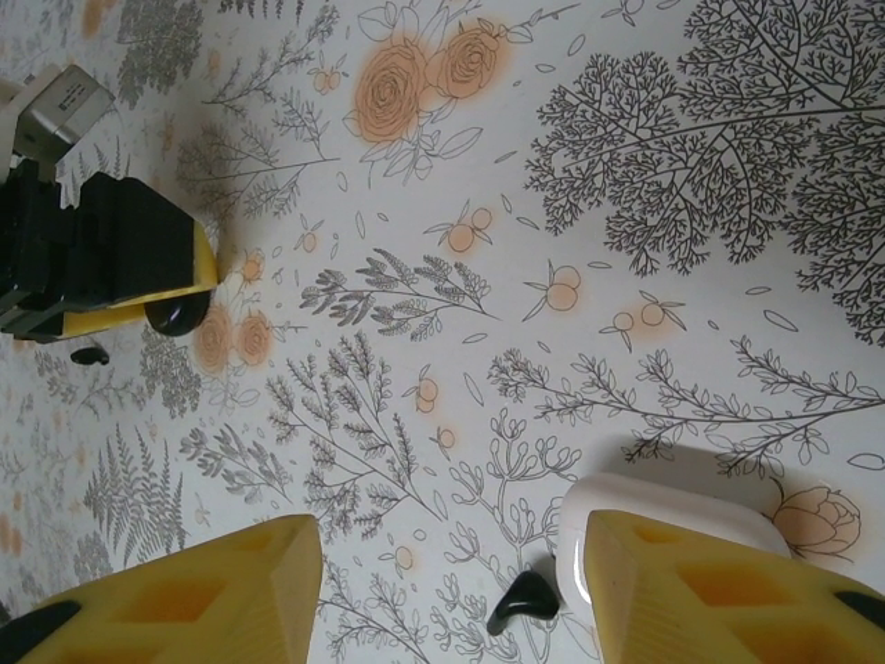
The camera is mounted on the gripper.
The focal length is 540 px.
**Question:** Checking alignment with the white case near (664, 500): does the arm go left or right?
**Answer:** right

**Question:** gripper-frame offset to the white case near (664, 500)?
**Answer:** 5.7 cm to the right / 2.9 cm down / 4.1 cm forward

